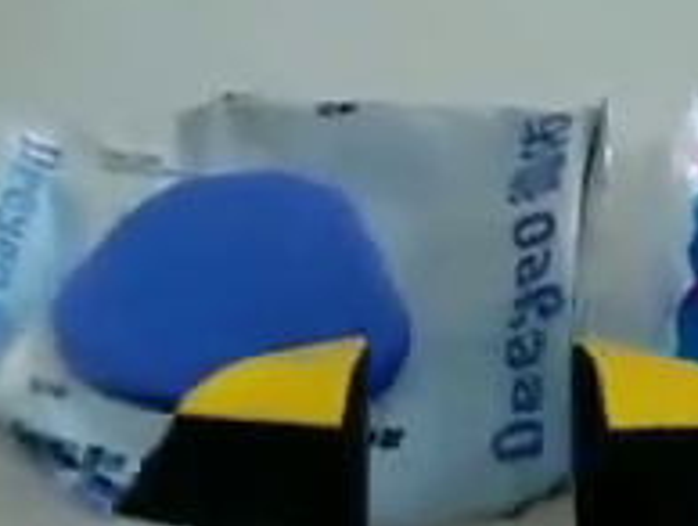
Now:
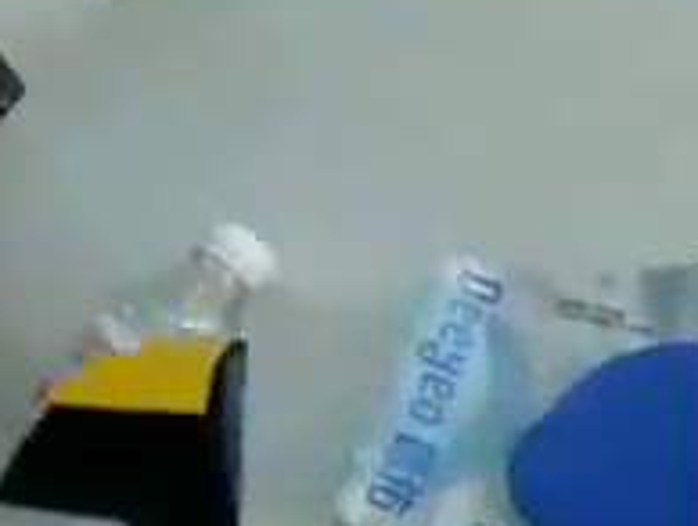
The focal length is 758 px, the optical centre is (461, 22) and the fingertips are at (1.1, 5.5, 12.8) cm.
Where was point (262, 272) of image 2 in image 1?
out of view
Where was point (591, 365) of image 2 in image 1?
[125, 211]
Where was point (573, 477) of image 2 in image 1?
[109, 321]
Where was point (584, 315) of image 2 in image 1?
[125, 165]
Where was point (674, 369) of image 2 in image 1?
[196, 204]
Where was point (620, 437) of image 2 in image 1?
[151, 278]
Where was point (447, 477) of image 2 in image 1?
[13, 334]
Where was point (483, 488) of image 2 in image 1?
[36, 339]
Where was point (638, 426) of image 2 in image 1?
[167, 265]
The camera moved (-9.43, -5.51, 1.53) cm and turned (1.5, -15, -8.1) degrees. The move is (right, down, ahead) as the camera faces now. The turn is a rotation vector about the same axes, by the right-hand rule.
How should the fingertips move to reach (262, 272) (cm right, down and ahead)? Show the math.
Same point in image 1: out of view, so can't triangulate
Depth ~ 28.7 cm
Right of the camera ~ -8.0 cm
Down from the camera ~ 10.1 cm
Offset = (right, down, depth) - fingertips = (-8.0, 10.1, 28.7) - (1.1, 5.5, 12.8) = (-9.1, 4.6, 15.9) cm
If I closed now, would that point be between the fingertips? no
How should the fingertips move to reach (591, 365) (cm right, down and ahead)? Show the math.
Same point in image 1: (125, 211)
Lens distortion: too large to triangulate
Depth ~ 22.3 cm
Right of the camera ~ 4.2 cm
Down from the camera ~ 11.0 cm
Offset = (right, down, depth) - fingertips = (4.2, 11.0, 22.3) - (1.1, 5.5, 12.8) = (3.1, 5.5, 9.5) cm
If I closed now, would that point be between the fingertips? no
